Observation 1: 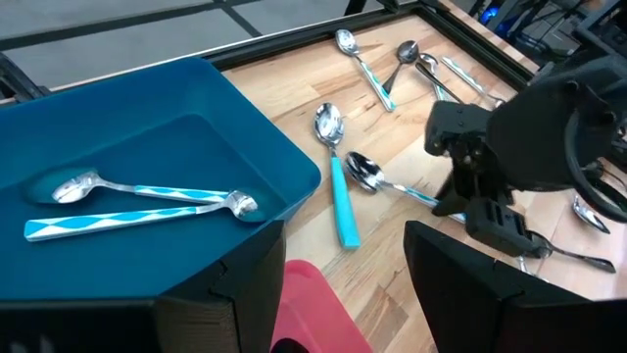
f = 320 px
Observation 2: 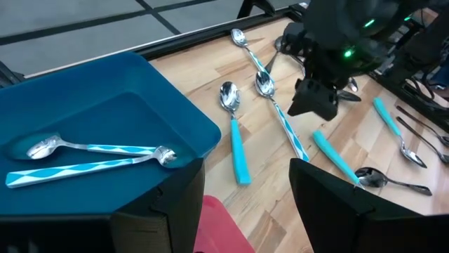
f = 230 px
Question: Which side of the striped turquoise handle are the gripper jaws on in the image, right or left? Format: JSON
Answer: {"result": "left"}

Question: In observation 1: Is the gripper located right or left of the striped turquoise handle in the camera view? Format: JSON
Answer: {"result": "right"}

